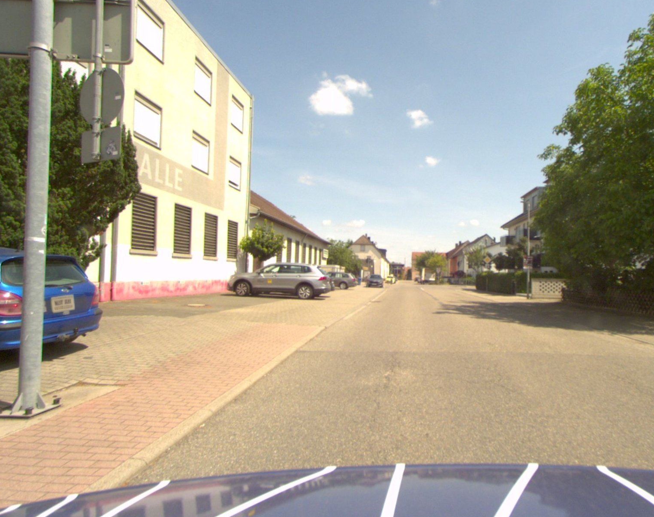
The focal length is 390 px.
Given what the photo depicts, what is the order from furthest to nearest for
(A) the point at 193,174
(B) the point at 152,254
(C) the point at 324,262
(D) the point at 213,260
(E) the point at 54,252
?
(C) the point at 324,262
(D) the point at 213,260
(A) the point at 193,174
(B) the point at 152,254
(E) the point at 54,252

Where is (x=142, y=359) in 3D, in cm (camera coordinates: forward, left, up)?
(679, 277, -159)

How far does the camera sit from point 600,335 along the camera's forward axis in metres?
9.02

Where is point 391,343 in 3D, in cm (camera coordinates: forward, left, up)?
(802, -140, -176)

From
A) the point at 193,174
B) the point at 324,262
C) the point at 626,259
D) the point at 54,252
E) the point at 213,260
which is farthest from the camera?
the point at 324,262

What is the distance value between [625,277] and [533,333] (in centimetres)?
908

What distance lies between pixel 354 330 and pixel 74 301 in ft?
18.7

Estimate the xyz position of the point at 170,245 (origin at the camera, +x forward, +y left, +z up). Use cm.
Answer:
(1693, 586, 50)

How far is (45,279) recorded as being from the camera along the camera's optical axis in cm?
633

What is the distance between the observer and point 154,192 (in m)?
15.9

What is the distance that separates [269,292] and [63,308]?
12.4 metres

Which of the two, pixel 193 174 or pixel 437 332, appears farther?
pixel 193 174

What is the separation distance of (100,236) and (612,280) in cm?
1802

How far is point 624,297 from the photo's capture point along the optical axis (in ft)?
43.2

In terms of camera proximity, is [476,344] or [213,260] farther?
[213,260]

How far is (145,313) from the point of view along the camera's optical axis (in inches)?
465

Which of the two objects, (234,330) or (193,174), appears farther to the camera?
(193,174)

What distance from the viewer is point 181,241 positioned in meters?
17.9

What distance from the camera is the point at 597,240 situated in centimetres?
1205

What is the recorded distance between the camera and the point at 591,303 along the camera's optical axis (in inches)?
612

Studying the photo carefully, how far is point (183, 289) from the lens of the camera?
58.2 ft

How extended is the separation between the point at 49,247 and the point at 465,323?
30.9ft

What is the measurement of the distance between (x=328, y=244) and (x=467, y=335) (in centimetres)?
3976
